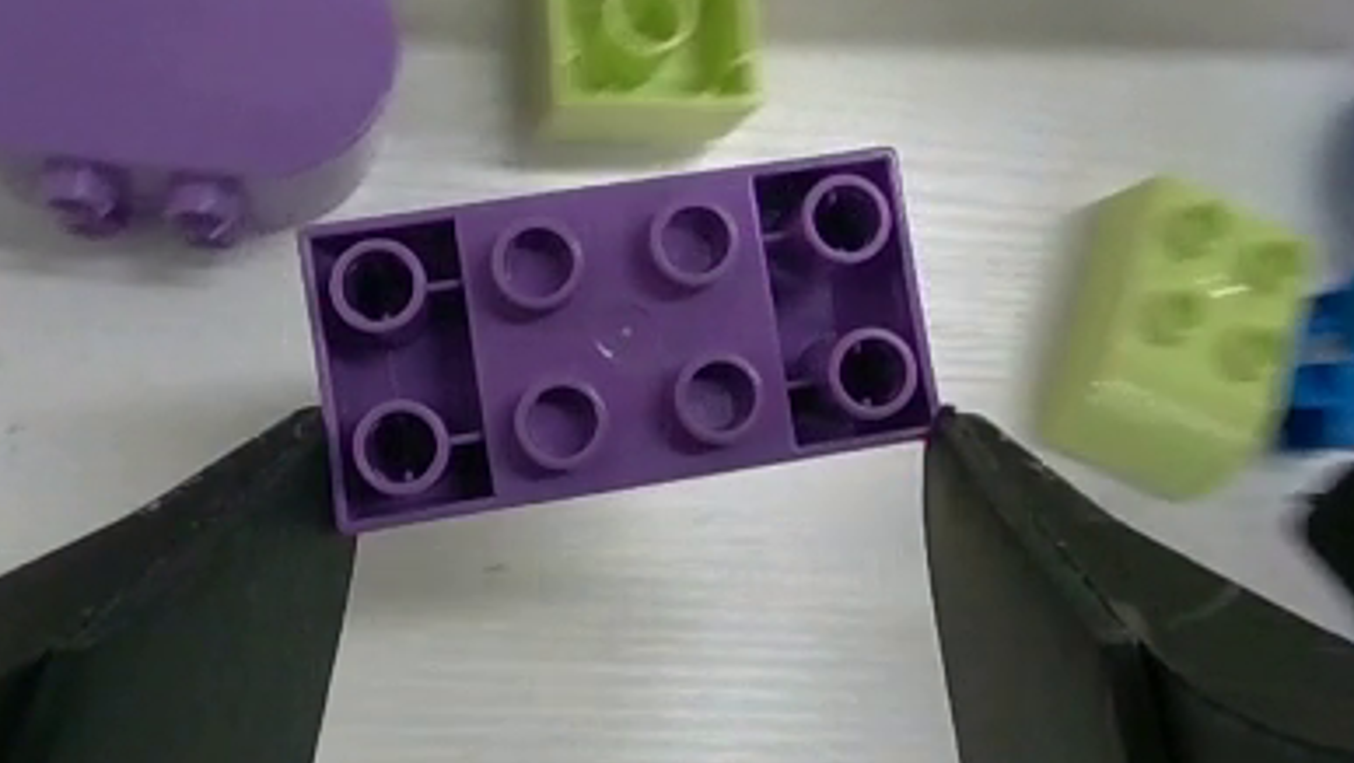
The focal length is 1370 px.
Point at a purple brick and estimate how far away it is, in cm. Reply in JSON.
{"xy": [621, 334], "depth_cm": 14.0}
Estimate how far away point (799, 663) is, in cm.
22.2
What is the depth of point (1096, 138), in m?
0.257
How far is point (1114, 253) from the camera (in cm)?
23.9
